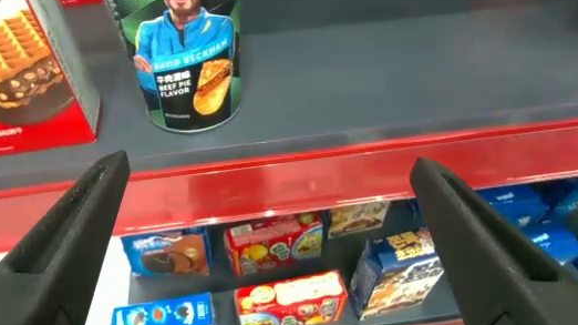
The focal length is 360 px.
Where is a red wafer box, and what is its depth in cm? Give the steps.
Location: (291, 304)
Edges: (239, 314), (345, 293)
Apparent size = sqrt((345 - 239)**2 + (314 - 293)**2) = 108 px
Physical size ~ 14.9 cm
Depth = focal length * physical size / apparent size = 360 * 14.9 / 108 = 49.7 cm
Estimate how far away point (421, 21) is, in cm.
32.0
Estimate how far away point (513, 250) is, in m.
0.086
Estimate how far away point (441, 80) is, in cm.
25.0
